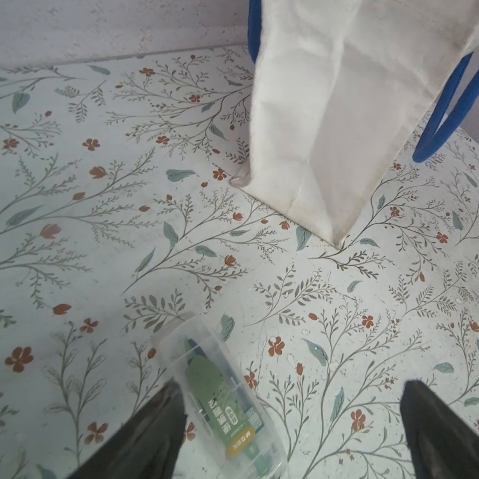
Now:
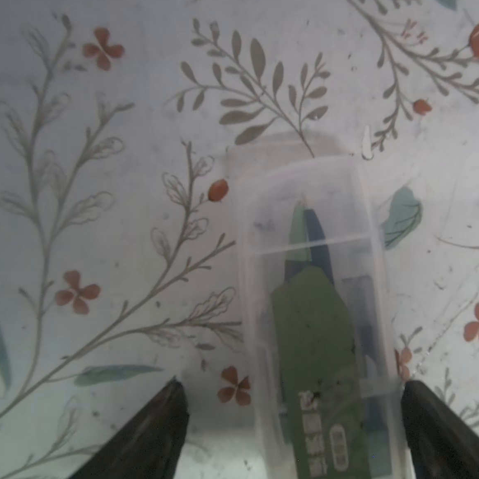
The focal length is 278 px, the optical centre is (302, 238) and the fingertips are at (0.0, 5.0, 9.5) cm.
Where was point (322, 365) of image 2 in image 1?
[212, 387]
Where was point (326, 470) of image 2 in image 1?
[230, 427]
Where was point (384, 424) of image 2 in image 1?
[248, 397]
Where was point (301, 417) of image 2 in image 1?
[212, 411]
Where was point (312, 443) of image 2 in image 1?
[220, 419]
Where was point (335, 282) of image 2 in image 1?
[209, 359]
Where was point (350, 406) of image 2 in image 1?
[229, 396]
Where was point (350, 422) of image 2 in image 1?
[231, 403]
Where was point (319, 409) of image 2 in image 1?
[218, 404]
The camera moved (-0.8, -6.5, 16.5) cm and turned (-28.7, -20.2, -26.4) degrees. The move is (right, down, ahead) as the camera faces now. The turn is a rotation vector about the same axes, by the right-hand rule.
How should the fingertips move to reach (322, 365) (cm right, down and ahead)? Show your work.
Same point in image 1: (212, 387)
Lens distortion: small
Without the rotation = (212, 387) rotated by (28.7, 20.2, 26.4) degrees = (297, 209)
Parallax in y = 209 - 365 = -156 px
Pixels from centre = 209 - 238 = -29 px
Depth = (focal length * move down - pixels from centre * move ahead) / parallax = (278 * (-6.5) - (-29) * 16.5) / (-156) = (-1807 - (-478.5)) / (-156) = -1328.5 / (-156) = 8.5 cm
Right of the camera ≈ 0.6 cm
Down from the camera ≈ 3.7 cm
From the fingertips = (right, down, depth) - fingertips = (0.6, 3.7, 8.5) - (0.0, 5.0, 9.5) = (0.6, -1.3, -1.0) cm
Would the fingertips close on that exact spot? maybe
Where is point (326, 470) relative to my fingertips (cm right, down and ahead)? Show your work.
Same point in image 1: (230, 427)
Lens distortion: small
Without the rotation = (230, 427) rotated by (28.7, 20.2, 26.4) degrees = (299, 243)
Parallax in y = 243 - 470 = -227 px
Pixels from centre = 243 - 238 = 5 px
Depth = (focal length * move down - pixels from centre * move ahead) / parallax = (278 * (-6.5) - 5 * 16.5) / (-227) = (-1807 - 82.5) / (-227) = -1889.5 / (-227) = 8.3 cm
Right of the camera ≈ 0.8 cm
Down from the camera ≈ 6.5 cm
From the fingertips = (right, down, depth) - fingertips = (0.8, 6.5, 8.3) - (0.0, 5.0, 9.5) = (0.8, 1.5, -1.2) cm
Would the fingertips close on that exact spot? yes
